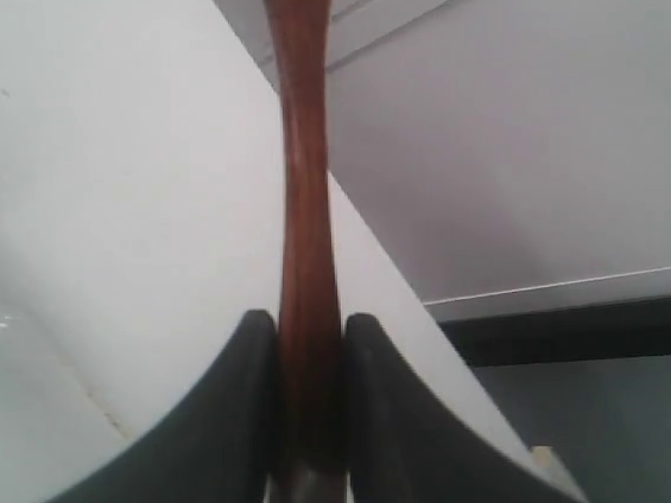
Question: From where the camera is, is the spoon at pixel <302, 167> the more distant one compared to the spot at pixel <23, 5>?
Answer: Nope.

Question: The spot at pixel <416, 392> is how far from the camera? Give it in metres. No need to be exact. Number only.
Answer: 0.09

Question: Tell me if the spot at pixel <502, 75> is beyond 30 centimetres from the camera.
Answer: Yep.

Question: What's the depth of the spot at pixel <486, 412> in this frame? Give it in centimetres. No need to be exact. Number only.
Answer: 67

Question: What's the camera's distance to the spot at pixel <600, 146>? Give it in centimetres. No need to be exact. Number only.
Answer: 83

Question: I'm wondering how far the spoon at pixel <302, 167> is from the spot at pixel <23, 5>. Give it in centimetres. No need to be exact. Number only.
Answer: 41

